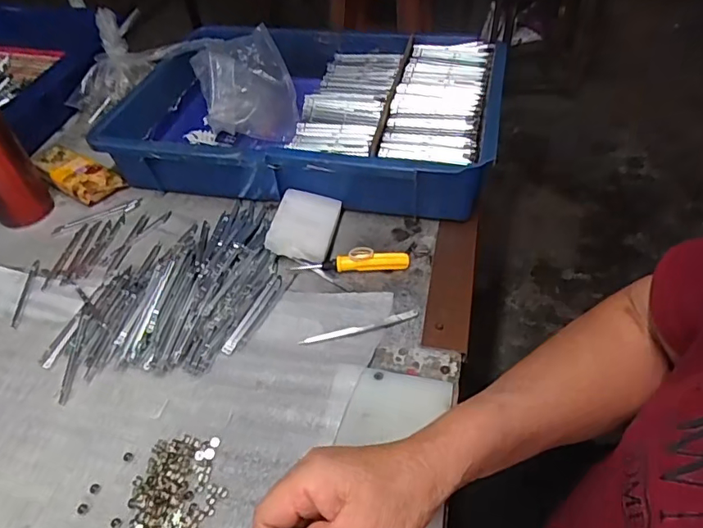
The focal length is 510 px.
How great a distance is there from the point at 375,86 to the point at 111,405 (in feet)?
1.485

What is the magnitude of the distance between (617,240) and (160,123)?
3.685 ft

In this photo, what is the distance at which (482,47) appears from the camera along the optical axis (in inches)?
24.04

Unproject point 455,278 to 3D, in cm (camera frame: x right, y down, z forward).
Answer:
(9.8, 1.4, 48.2)

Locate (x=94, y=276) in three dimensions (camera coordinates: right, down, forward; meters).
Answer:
(-0.253, 0.012, 0.504)

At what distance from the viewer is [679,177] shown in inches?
53.91

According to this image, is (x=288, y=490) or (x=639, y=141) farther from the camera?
(x=639, y=141)

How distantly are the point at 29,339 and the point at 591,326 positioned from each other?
46.0 cm

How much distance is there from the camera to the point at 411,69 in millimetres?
593

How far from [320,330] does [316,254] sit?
79 millimetres

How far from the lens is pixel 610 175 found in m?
1.401

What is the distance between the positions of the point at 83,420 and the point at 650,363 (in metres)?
0.409

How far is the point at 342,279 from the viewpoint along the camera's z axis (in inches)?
19.12

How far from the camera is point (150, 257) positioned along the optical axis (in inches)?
20.51

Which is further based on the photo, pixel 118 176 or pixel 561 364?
pixel 118 176

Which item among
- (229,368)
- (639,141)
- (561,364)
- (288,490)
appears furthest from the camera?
(639,141)

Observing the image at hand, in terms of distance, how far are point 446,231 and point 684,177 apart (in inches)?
46.42

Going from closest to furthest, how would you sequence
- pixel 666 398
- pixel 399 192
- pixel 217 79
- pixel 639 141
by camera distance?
pixel 666 398
pixel 399 192
pixel 217 79
pixel 639 141

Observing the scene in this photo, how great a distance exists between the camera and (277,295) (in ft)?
1.568

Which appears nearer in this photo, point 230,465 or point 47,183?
point 230,465

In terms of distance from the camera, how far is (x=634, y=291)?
0.341 metres

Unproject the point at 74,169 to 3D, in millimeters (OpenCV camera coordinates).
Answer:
(-311, -106, 575)

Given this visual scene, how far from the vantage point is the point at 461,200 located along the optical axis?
0.499m
